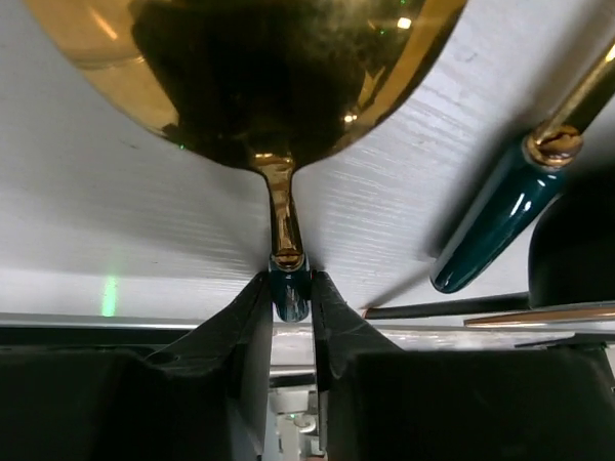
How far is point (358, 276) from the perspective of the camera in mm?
156

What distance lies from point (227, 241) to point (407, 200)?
0.05m

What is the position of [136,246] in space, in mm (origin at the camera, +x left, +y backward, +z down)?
(47, -111, 4)

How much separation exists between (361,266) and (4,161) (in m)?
0.11

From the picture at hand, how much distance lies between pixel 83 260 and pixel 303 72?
0.10 m

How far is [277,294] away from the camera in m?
0.13

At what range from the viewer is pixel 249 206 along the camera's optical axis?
0.298ft

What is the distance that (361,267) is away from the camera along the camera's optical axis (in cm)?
14.5

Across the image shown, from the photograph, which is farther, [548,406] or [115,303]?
[115,303]

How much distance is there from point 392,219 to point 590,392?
0.242 ft

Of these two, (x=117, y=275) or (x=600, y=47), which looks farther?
(x=117, y=275)

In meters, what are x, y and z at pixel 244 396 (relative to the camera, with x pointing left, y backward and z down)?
(0.012, -0.075, 0.031)

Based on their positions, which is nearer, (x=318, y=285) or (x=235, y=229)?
(x=235, y=229)

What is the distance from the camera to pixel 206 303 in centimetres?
18.9

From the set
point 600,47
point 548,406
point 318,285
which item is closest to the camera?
point 548,406

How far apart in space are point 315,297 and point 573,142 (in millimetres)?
71

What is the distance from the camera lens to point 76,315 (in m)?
0.20

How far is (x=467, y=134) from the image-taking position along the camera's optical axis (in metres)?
0.07

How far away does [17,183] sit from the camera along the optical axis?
0.248 ft

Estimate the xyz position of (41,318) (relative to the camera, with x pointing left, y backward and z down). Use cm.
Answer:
(13.6, -20.2, 4.5)

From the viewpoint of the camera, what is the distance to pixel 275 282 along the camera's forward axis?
12.2 centimetres

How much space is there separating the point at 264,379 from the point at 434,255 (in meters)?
0.07

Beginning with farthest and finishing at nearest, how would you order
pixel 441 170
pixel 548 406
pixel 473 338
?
pixel 473 338 > pixel 441 170 > pixel 548 406
